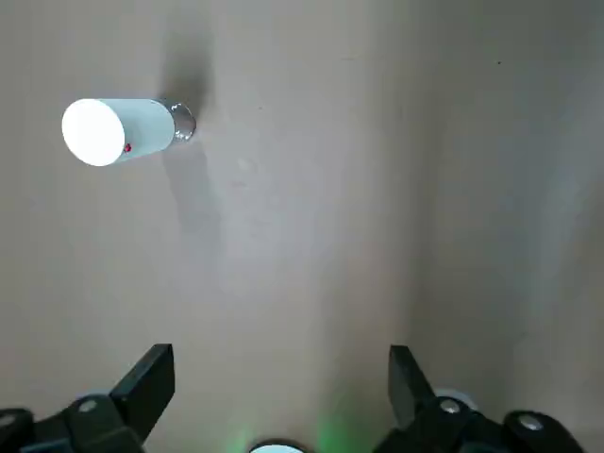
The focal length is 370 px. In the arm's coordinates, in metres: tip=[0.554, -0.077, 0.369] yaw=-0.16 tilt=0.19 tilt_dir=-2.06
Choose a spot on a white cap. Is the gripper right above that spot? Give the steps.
White cap: at (92, 127)
Going straight down, the gripper lands at: (318, 187)
Offset right in the image: about -0.196 m
Offset up in the image: about 0.088 m
Image right, in the arm's axes = (cos(yaw), sin(yaw)) = (cos(-0.16), sin(-0.16)) = (0.987, -0.159)
Image up, in the arm's axes = (-sin(yaw), cos(yaw)) = (0.159, 0.987)
Move = offset right * image right + offset up * image up = -0.196 * (0.987, -0.159) + 0.088 * (0.159, 0.987) = (-0.179, 0.118) m
Target = tip + move = (0.554, -0.077) + (-0.179, 0.118) = (0.375, 0.041) m
Distance to move = sqrt((-0.179)^2 + 0.118^2) = 0.214 m
Lined up (within 0.02 m)? 0.214 >= 0.02, so no
